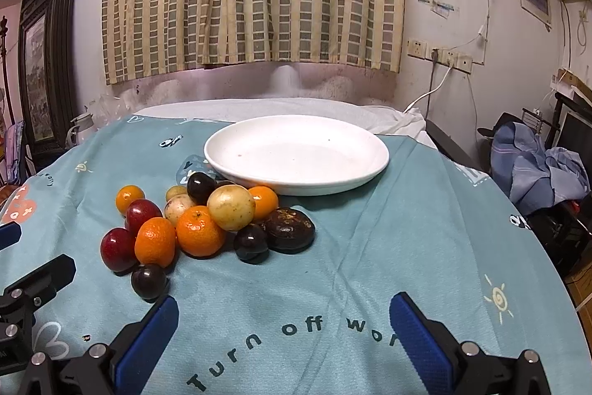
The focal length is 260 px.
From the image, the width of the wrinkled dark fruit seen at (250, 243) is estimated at 3 centimetres.
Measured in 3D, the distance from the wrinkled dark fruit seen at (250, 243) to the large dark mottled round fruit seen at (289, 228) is 4 centimetres.
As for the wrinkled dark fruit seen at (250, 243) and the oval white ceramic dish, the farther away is the oval white ceramic dish.
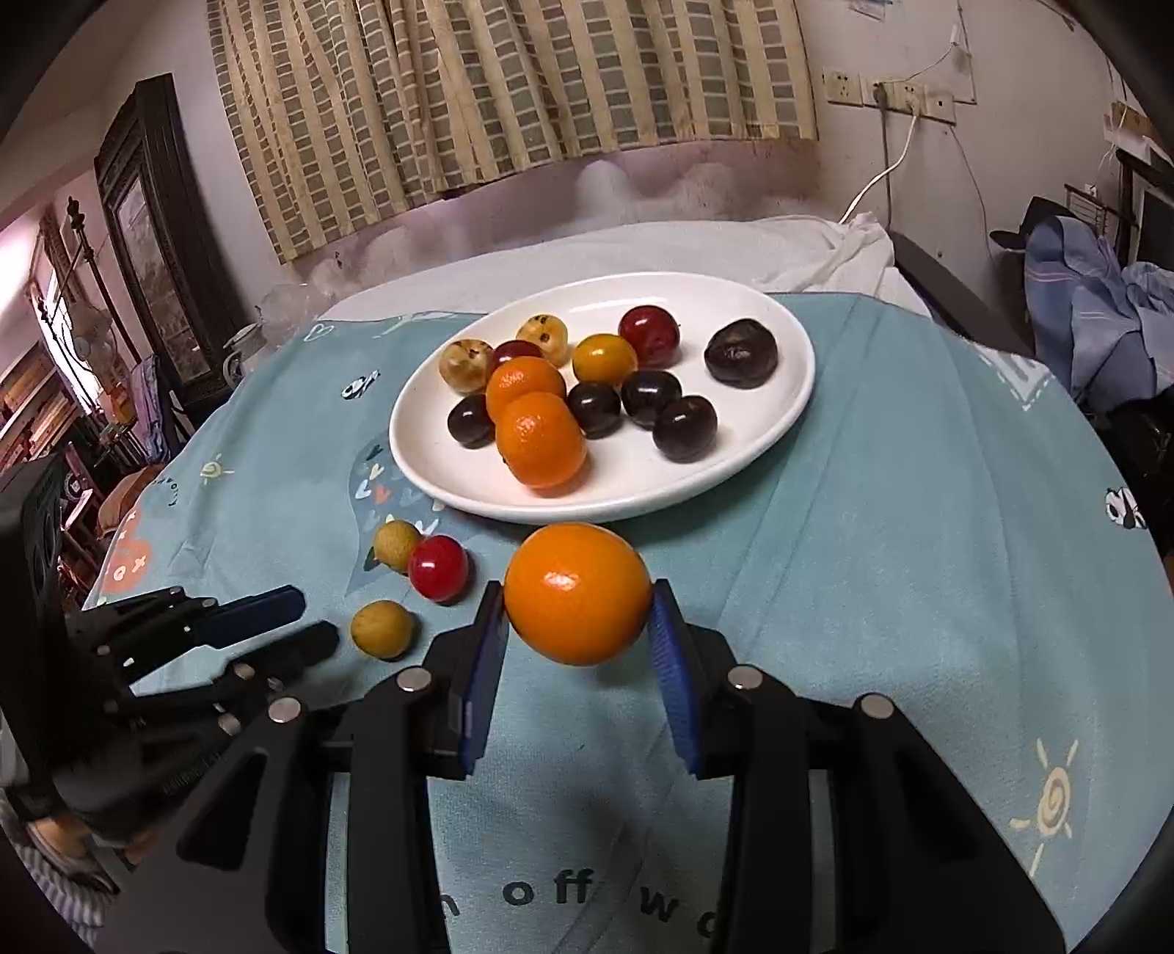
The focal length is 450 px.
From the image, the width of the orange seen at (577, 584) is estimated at 4 centimetres.
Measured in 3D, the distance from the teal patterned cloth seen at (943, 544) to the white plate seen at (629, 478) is 15 centimetres.
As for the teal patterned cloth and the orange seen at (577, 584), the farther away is the teal patterned cloth.
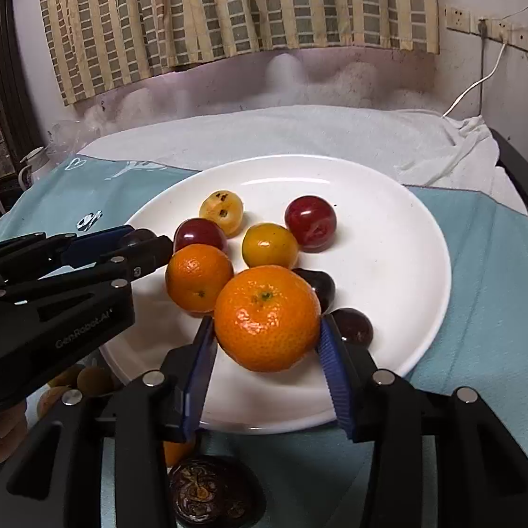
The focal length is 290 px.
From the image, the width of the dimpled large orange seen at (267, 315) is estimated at 4 centimetres.
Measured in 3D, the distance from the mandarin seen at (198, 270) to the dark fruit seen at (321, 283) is 7 centimetres.
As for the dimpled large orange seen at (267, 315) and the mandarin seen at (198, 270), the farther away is the mandarin.
